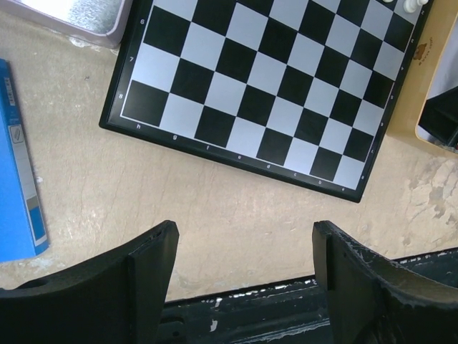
Right now, the black-and-silver checked board at [257, 82] is 181 millimeters from the gripper tips.
